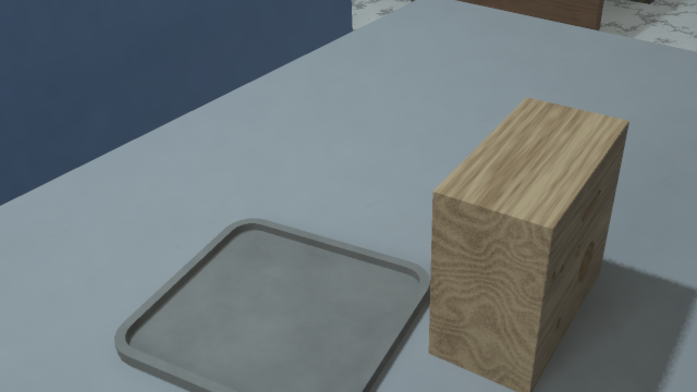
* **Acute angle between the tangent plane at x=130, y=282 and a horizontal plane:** 0°
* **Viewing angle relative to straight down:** 56°
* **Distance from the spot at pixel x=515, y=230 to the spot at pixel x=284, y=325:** 8 inches
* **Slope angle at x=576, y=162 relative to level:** 0°
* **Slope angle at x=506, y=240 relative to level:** 90°
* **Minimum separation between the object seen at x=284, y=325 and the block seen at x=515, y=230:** 1 inch
